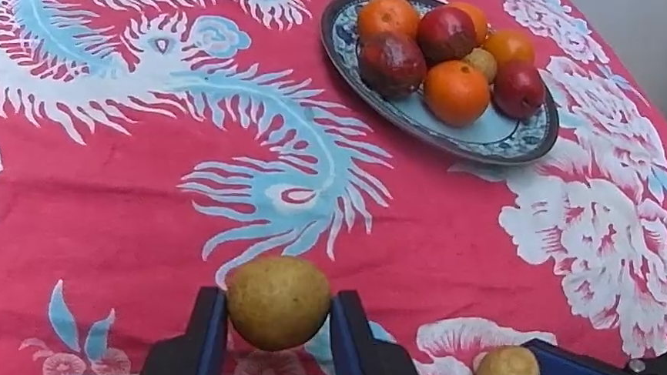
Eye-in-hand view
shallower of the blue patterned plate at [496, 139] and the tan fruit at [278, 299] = tan fruit
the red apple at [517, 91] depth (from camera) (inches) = 9
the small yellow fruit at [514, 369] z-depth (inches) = 5
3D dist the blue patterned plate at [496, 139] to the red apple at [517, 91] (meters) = 0.03
